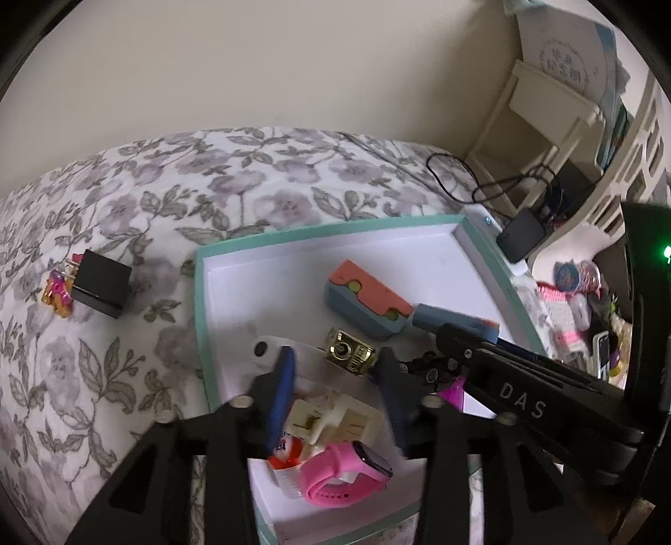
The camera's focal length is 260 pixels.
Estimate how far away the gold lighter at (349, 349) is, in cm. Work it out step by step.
True size ≈ 1.5 cm
Opposite edges: (340, 367), (356, 338)
Apparent size = √((356 − 340)² + (367 − 338)²) = 33 px
Distance = focal length × true size ÷ apparent size = 260 × 1.5 ÷ 33 = 11.8 cm
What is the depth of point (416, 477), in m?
0.15
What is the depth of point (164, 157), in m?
0.27
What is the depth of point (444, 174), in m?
0.38
